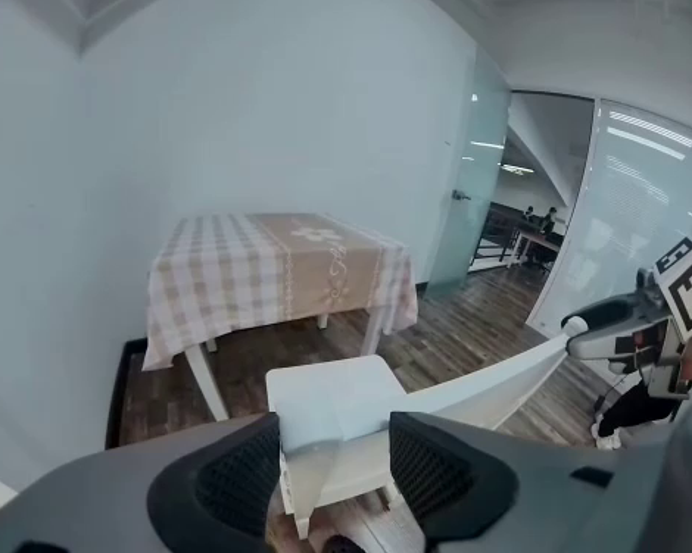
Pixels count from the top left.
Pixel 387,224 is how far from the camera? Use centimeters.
It's roughly 159.6cm from the lens.
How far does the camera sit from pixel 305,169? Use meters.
I'd estimate 1.140m.
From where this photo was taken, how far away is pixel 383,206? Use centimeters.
Roughly 151.8cm.
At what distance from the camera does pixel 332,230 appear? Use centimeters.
I'd estimate 85.3cm.
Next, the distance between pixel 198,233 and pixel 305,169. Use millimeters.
I get 702mm.
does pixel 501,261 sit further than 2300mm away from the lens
Yes
